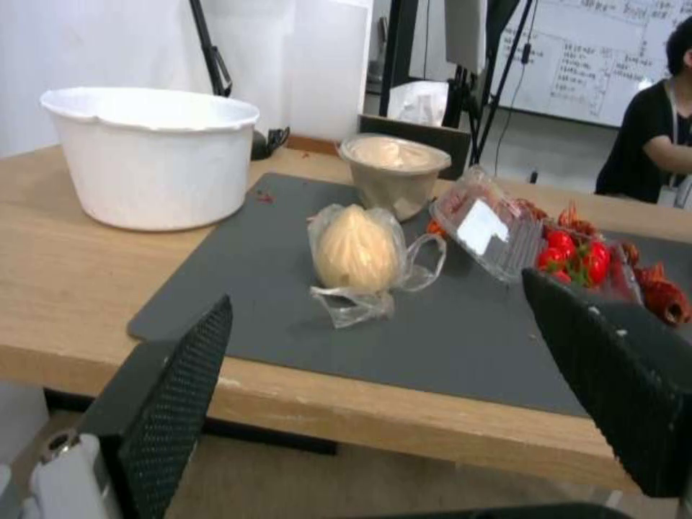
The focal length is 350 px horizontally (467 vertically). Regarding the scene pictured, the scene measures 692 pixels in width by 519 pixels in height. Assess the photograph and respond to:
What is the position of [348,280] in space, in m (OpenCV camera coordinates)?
(0.003, 0.013, 0.309)

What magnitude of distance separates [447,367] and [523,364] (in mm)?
68

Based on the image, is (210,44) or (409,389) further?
(210,44)

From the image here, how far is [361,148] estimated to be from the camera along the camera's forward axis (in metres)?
0.545

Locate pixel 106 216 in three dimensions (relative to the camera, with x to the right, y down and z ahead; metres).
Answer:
(-0.264, -0.037, 0.386)

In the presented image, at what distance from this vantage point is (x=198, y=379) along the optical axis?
3.78 inches

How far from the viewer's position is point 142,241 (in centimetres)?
37.9

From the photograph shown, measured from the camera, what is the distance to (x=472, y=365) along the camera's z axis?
0.278 m

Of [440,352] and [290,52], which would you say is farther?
[290,52]

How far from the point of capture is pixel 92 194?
14.94 inches

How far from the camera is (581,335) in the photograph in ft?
0.294

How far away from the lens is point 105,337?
10.46 inches

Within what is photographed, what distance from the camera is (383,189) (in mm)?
449

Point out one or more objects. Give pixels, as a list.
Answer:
- thin crinkly clear bag [360, 256]

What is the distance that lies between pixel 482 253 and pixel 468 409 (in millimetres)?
155

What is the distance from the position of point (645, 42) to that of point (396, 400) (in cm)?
307.3

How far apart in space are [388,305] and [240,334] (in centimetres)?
12.8
